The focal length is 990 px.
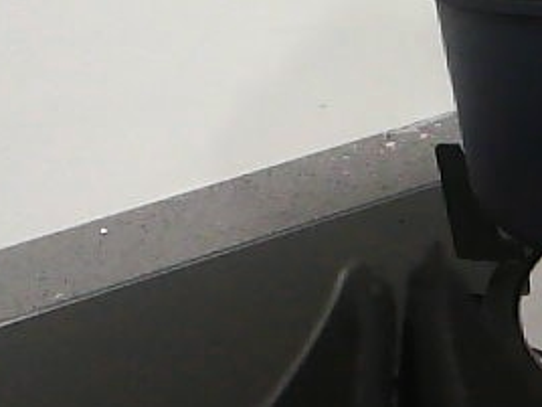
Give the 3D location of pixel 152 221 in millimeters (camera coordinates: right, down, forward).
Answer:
(-61, 8, 536)

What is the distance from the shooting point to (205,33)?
0.536m

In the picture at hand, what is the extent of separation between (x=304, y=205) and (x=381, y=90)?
98 millimetres

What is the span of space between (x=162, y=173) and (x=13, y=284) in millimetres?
97

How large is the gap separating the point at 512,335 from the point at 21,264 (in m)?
0.275

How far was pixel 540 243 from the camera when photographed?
0.939 feet

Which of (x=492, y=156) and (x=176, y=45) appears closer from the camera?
(x=492, y=156)

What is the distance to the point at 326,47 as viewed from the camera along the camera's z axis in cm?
55.1

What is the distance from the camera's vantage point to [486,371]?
0.084m

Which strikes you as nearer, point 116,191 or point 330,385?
point 330,385

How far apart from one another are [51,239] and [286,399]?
1.568ft

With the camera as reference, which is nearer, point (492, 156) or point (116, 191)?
point (492, 156)

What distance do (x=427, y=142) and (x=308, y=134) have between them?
0.231ft

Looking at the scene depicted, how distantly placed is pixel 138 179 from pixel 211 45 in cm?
8.3

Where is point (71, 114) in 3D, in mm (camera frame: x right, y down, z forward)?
(-104, -48, 539)

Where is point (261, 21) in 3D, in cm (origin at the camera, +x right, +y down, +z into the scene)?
(-0.6, -9.9, 53.9)

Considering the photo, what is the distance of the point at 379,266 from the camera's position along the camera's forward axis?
0.438 m

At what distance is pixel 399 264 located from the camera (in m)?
0.433

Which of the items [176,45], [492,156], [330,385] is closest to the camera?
[330,385]

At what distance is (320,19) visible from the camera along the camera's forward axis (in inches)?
21.43

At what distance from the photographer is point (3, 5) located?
1.681 ft

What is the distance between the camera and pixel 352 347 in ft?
0.298

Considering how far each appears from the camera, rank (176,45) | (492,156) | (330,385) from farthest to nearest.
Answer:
(176,45)
(492,156)
(330,385)
